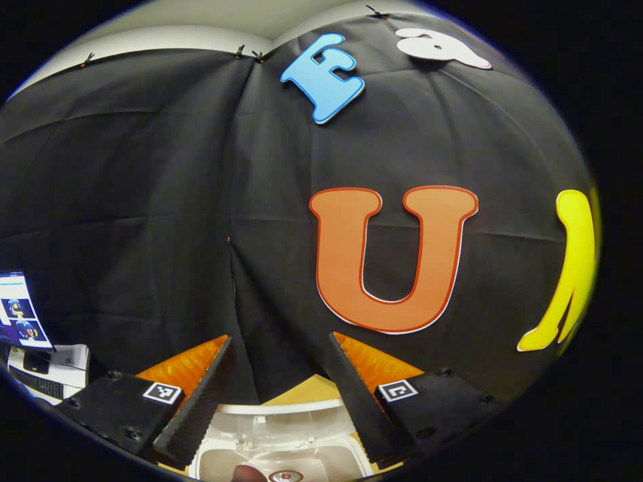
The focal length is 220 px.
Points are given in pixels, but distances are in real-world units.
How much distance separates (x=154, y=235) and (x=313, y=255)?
443 millimetres

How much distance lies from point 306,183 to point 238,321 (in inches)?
20.64

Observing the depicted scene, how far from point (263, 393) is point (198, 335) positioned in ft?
1.221

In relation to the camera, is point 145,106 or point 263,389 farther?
point 263,389

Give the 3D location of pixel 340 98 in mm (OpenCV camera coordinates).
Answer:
(63, -385, 413)

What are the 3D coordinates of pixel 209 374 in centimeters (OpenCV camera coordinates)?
(-5.4, 7.8, 7.9)

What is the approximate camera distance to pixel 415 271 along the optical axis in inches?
13.61

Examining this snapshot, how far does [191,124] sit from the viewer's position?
472 mm

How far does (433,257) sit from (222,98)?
0.770 metres

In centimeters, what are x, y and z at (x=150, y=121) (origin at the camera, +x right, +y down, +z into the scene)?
(-47.9, -42.0, 39.1)

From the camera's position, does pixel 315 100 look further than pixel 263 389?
No

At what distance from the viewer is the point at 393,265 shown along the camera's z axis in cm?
36.8

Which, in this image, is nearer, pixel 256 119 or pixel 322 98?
pixel 322 98

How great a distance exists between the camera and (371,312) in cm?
38.4

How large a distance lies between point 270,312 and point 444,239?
47.2 centimetres

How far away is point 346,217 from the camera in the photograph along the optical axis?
42.0cm

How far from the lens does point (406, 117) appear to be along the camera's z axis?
1.109ft

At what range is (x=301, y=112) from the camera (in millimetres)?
480

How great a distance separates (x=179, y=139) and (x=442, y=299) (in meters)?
0.769

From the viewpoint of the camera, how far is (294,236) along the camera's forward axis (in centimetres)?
48.4

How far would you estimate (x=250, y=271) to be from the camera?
0.570 m
